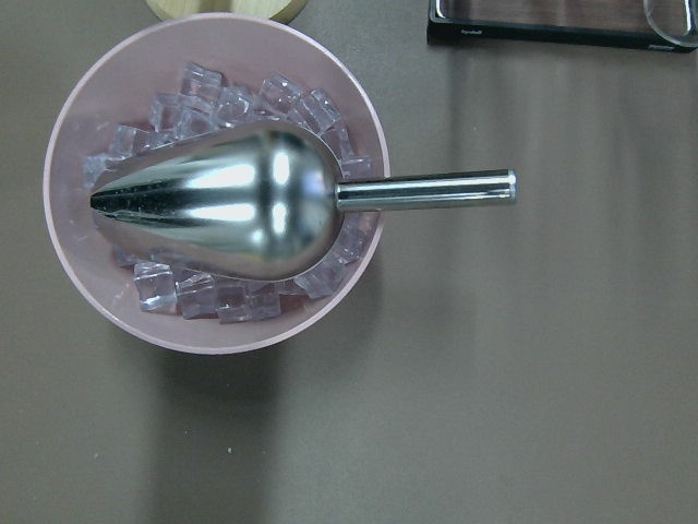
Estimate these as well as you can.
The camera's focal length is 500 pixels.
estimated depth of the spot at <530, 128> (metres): 0.391
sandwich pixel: Not in the image
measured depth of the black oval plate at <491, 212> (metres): Not in the image
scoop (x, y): <214, 207>
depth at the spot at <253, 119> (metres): 0.329
